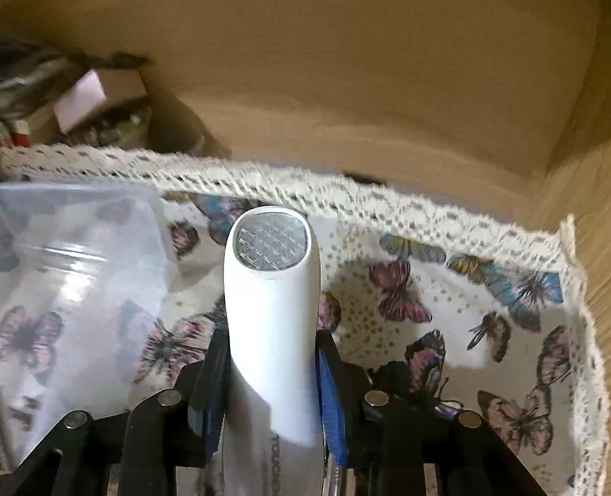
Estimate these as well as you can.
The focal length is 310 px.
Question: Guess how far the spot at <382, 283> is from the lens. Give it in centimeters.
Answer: 20.9 centimeters.

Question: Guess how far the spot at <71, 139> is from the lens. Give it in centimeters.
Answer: 22.6 centimeters.

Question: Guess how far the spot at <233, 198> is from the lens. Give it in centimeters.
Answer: 23.9 centimeters.

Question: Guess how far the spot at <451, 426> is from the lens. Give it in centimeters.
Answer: 6.7 centimeters.

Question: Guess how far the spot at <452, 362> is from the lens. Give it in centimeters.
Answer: 17.5 centimeters.

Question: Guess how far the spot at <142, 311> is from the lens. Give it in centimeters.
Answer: 17.6 centimeters.

